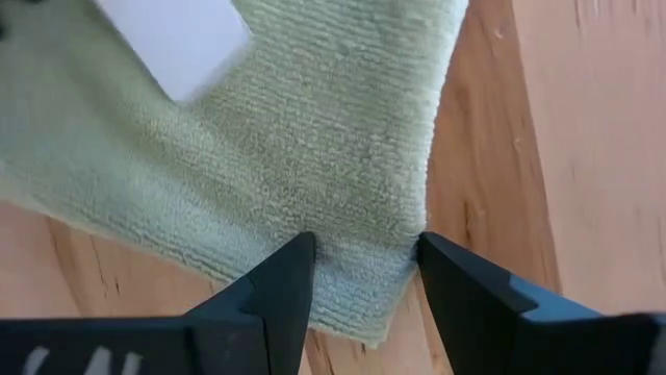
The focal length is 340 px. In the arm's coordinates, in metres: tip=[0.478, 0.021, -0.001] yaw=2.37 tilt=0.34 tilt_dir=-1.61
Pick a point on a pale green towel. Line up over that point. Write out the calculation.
Pale green towel: at (289, 156)
Spot straight below the gripper: (368, 246)
Gap right in the image ≈ -0.025 m
Gap up in the image ≈ 0.029 m
Image right, in the arm's axes = (cos(yaw), sin(yaw)) = (cos(2.37), sin(2.37)) = (-0.717, 0.697)
Image up, in the arm's axes = (-sin(yaw), cos(yaw)) = (-0.697, -0.717)
Move = gap right × image right + gap up × image up = -0.025 × (-0.717, 0.697) + 0.029 × (-0.697, -0.717) = (-0.002, -0.038) m
New position = tip + move = (0.478, 0.021) + (-0.002, -0.038) = (0.476, -0.017) m
Distance to move = √((-0.002)² + (-0.038)²) = 0.038 m
Lined up to begin with (within 0.02 m)? 0.038 ≥ 0.02, so no
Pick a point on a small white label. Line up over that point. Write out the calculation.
Small white label: at (185, 35)
Spot straight below the gripper: (368, 246)
Gap right in the image ≈ -0.057 m
Gap up in the image ≈ 0.066 m
Image right, in the arm's axes = (cos(yaw), sin(yaw)) = (cos(2.37), sin(2.37)) = (-0.717, 0.697)
Image up, in the arm's axes = (-sin(yaw), cos(yaw)) = (-0.697, -0.717)
Move = gap right × image right + gap up × image up = -0.057 × (-0.717, 0.697) + 0.066 × (-0.697, -0.717) = (-0.005, -0.087) m
New position = tip + move = (0.478, 0.021) + (-0.005, -0.087) = (0.473, -0.066) m
Distance to move = √((-0.005)² + (-0.087)²) = 0.087 m
Lined up to begin with (within 0.02 m)? 0.087 ≥ 0.02, so no
